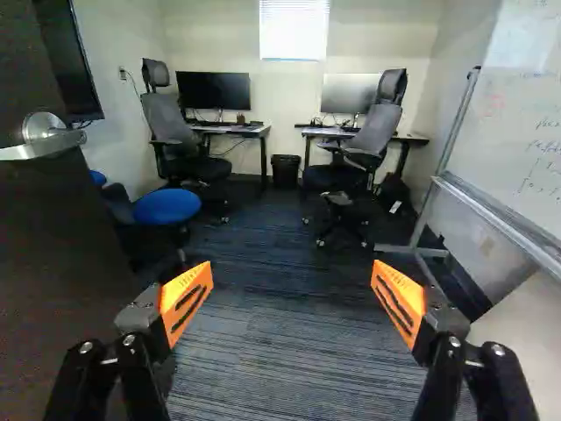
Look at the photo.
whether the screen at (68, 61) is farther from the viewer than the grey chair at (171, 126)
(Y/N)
N
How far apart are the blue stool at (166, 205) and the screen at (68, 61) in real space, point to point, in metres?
0.909 m
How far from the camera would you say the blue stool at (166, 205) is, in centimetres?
105.1 cm
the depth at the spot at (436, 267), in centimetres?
149.2 cm
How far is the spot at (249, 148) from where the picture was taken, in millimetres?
2790 mm
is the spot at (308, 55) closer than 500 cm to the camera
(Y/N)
Y
